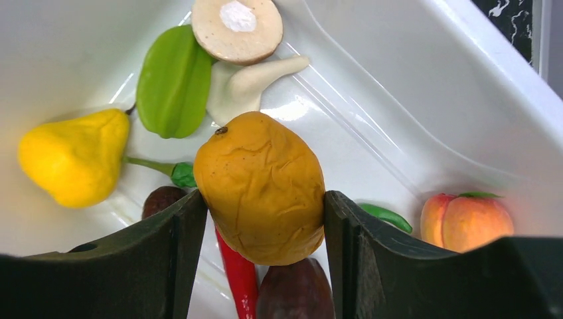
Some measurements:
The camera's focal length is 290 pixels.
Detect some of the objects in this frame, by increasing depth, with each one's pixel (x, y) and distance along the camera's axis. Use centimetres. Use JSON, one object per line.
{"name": "yellow pear", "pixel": [78, 161], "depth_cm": 21.7}
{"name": "green carambola", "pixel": [172, 90], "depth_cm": 22.3}
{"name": "beige round slice", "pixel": [236, 32], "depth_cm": 23.3}
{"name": "white mushroom slice", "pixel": [234, 90], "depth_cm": 24.6}
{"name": "dark brown fruit", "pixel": [301, 290], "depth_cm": 24.9}
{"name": "peach", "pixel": [450, 222], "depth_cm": 25.0}
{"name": "white plastic bin", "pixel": [400, 104], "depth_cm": 25.3}
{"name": "green chili pepper", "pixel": [180, 174], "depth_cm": 26.4}
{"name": "red chili pepper", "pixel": [240, 272], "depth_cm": 27.6}

